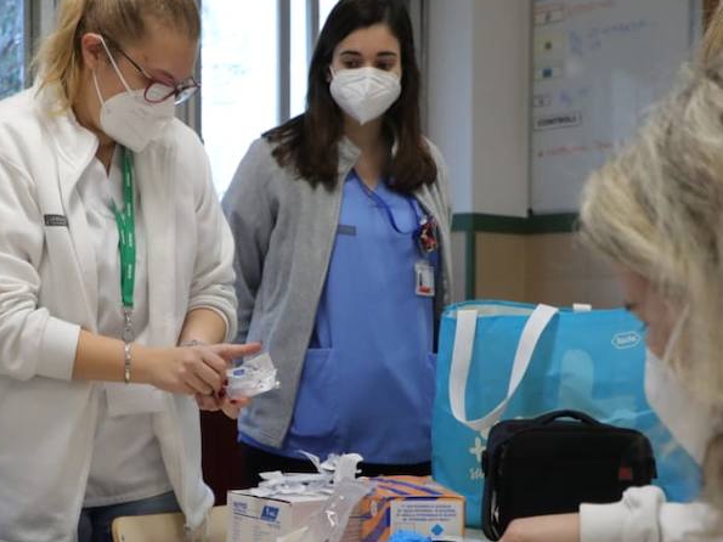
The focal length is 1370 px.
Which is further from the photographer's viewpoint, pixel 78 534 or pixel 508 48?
pixel 508 48

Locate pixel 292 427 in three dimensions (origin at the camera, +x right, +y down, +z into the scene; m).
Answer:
(-0.15, 0.34, 2.98)

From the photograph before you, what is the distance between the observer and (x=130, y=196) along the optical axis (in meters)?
2.37

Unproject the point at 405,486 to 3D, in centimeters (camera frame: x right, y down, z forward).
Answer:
(7, 36, 231)

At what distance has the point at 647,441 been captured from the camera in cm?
240

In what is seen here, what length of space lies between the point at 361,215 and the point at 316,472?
62cm

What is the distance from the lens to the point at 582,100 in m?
5.86

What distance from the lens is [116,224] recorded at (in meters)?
2.33

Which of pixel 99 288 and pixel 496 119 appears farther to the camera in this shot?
pixel 496 119

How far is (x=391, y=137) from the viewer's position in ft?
10.5

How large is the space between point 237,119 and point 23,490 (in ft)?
10.5

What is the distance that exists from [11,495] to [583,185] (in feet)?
4.11

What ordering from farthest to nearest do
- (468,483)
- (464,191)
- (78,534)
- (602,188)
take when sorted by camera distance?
(464,191) > (468,483) > (78,534) > (602,188)

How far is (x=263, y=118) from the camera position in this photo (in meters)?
5.29

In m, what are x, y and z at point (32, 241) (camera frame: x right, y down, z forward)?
(-0.53, -0.05, 2.18)

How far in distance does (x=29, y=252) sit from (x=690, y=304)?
1.37 meters

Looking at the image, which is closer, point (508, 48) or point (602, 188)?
point (602, 188)

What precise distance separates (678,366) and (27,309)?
1.26 m

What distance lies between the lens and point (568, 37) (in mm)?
5922

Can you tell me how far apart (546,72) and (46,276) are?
4083mm

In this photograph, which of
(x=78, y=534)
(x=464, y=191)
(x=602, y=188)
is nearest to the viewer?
(x=602, y=188)

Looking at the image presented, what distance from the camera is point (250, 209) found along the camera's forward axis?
10.1ft

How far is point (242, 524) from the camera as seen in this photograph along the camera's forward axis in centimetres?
225
